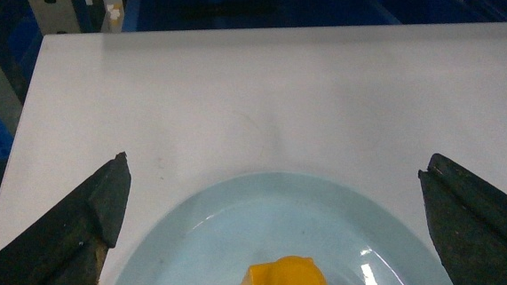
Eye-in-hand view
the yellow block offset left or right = Right 9 mm.
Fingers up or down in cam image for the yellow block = Down.
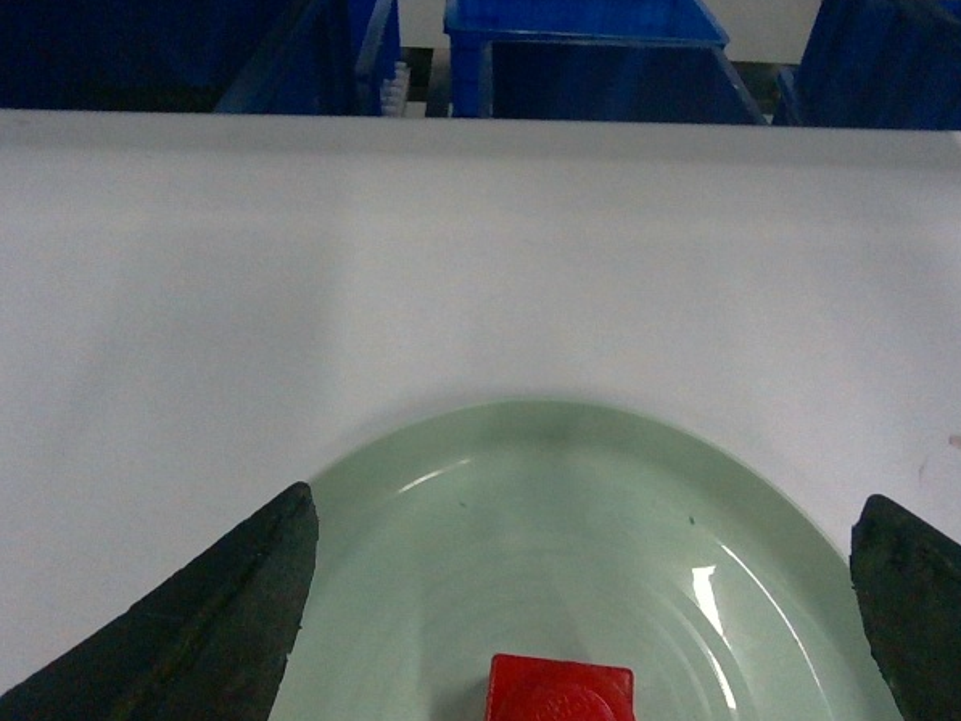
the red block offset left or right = Left 3 mm.
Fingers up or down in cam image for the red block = Down.
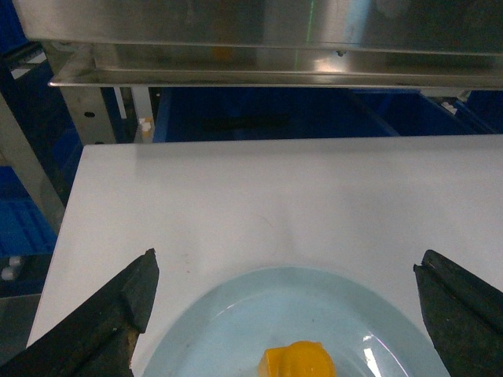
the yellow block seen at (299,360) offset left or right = Right 10 mm.
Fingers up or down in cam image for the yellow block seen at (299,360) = Down.
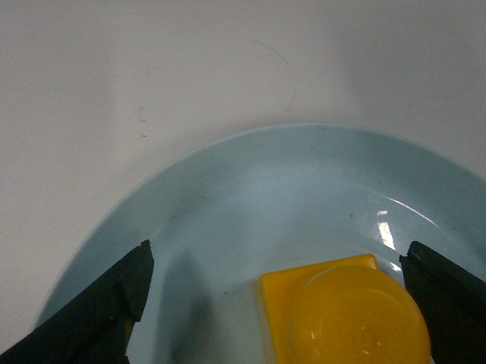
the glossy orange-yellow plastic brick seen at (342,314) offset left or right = Right 12 mm.
